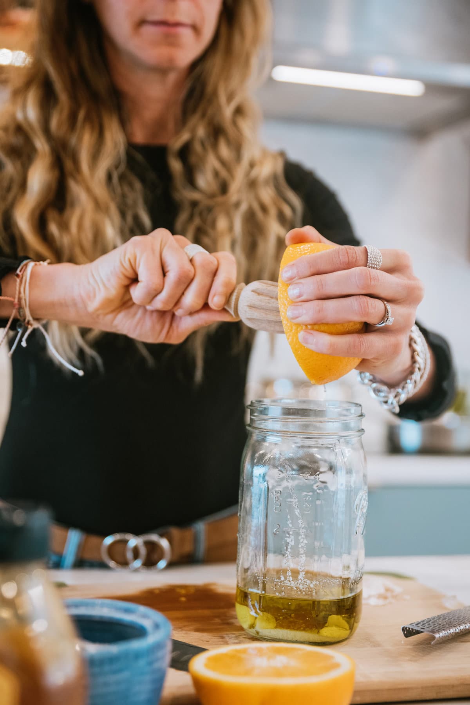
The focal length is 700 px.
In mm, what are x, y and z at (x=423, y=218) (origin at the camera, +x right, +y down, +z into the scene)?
(749, -531, 2787)

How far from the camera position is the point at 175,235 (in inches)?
32.8

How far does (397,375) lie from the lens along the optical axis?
887mm

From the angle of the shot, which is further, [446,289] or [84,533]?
[446,289]

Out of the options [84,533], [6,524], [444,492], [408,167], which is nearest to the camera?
[6,524]

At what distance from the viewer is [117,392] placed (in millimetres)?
1150

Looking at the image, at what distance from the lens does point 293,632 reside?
2.10 feet

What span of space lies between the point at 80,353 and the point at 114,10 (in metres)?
0.54

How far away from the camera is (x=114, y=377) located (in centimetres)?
116

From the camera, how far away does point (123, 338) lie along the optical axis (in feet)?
3.81

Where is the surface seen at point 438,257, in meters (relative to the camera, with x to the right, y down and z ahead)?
(0.81, -0.38, 2.81)

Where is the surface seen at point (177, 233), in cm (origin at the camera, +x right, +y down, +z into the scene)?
(-10, -20, 120)

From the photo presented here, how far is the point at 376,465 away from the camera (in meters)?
2.16

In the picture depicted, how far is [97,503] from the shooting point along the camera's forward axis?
1.12 metres

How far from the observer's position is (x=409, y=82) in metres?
2.10

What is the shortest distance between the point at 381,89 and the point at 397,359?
5.24ft

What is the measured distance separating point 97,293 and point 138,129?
0.55 metres

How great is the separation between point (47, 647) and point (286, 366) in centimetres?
239

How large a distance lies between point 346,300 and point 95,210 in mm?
602

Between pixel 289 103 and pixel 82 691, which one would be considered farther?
pixel 289 103

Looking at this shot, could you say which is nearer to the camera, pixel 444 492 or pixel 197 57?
pixel 197 57

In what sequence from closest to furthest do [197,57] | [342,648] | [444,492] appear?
[342,648] → [197,57] → [444,492]

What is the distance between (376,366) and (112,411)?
50 cm
